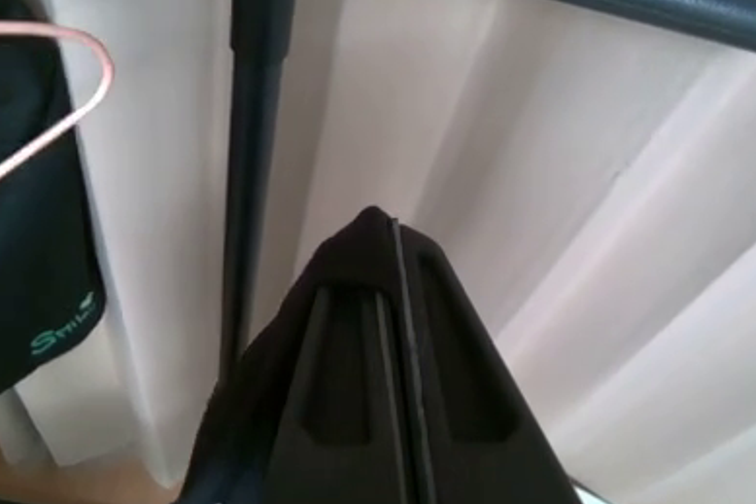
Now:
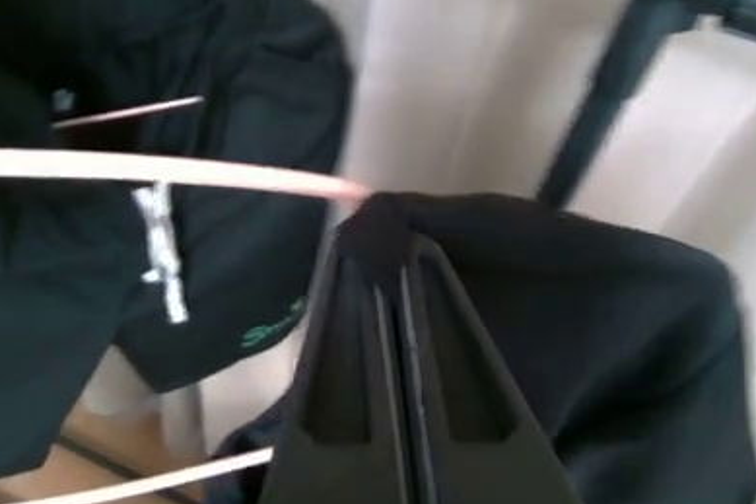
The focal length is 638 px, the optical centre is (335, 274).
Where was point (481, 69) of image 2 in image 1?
[207, 14]
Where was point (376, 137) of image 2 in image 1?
[108, 107]
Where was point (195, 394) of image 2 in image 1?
[19, 402]
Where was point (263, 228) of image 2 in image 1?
[1, 233]
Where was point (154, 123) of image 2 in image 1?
out of view
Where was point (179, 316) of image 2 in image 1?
out of view
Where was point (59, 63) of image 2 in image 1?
out of view
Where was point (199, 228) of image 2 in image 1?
out of view
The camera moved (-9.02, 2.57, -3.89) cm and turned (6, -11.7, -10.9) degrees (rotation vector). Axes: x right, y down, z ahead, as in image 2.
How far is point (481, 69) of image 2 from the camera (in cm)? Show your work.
Same point in image 1: (207, 14)
Lens distortion: small
With the camera's turn undone = (207, 14) rotated by (-6, 11.7, 10.9) degrees = (383, 85)
Shift in x = 383 - 481 = -98 px
Pixels from centre = 383 - 335 = 48 px
Depth = (focal length * move right - pixels from centre * move ahead) / shift = (638 * (-9.02) - 48 * (-3.89)) / (-98) = (-5754.76 - (-186.72)) / (-98) = -5568.04 / (-98) = 56.8 cm
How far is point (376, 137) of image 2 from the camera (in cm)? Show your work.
Same point in image 1: (108, 107)
Lens distortion: small
With the camera's turn undone = (108, 107) rotated by (-6, 11.7, 10.9) degrees = (276, 157)
Shift in x = 276 - 376 = -100 px
Pixels from centre = 276 - 335 = -59 px
Depth = (focal length * move right - pixels from centre * move ahead) / shift = (638 * (-9.02) - (-59) * (-3.89)) / (-100) = (-5754.76 - 229.51) / (-100) = -5984.27 / (-100) = 59.8 cm
